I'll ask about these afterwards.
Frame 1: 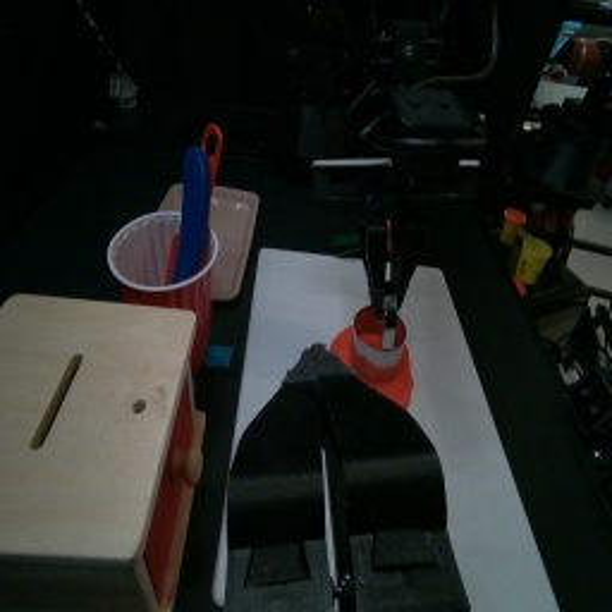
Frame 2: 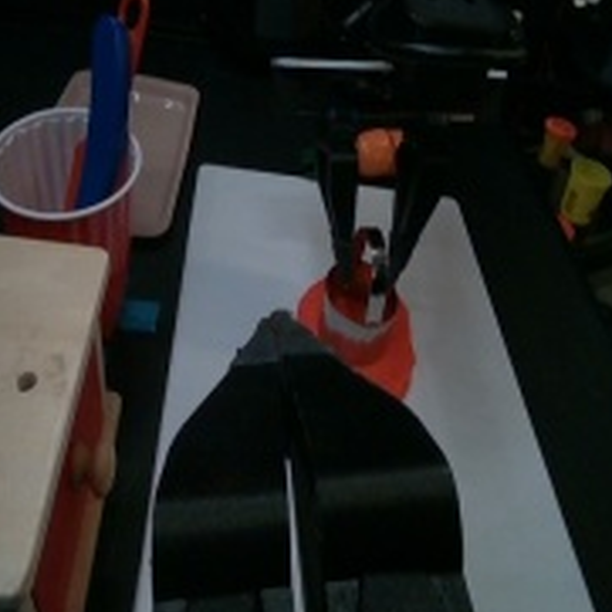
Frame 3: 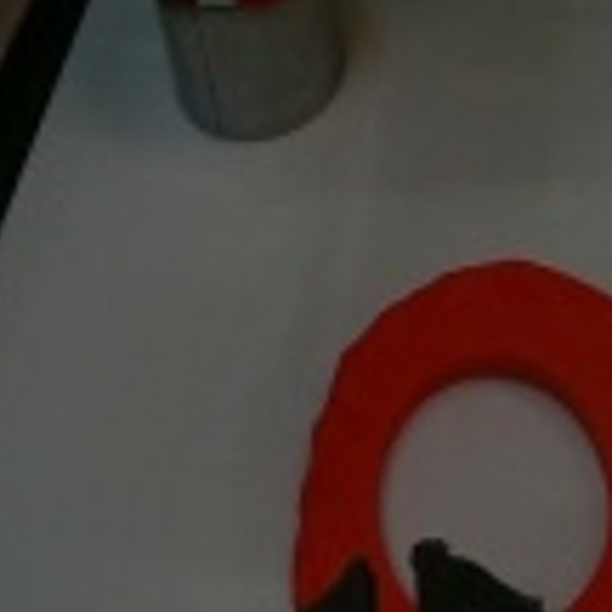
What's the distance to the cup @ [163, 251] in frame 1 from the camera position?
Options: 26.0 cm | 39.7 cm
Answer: 39.7 cm
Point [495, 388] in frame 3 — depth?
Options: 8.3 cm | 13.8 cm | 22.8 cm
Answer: 22.8 cm
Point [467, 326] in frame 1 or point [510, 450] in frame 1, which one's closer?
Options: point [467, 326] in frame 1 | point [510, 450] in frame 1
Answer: point [510, 450] in frame 1
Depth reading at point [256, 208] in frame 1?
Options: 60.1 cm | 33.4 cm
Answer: 60.1 cm
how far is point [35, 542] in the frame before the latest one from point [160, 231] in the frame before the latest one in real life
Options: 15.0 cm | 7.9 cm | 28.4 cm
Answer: 28.4 cm
